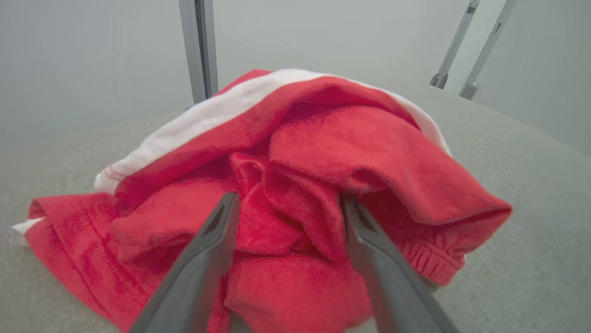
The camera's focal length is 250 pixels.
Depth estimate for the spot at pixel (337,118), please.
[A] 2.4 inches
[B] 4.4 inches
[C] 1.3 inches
B
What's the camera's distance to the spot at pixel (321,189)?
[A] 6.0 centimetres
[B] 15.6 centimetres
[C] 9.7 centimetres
C
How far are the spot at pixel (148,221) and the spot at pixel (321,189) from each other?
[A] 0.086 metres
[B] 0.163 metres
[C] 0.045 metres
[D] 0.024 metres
A
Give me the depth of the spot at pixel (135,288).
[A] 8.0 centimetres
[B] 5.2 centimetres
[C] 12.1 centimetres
C
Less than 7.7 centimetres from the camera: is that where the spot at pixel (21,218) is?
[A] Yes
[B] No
B
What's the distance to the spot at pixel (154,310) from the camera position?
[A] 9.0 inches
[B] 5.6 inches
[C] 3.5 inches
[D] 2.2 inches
D
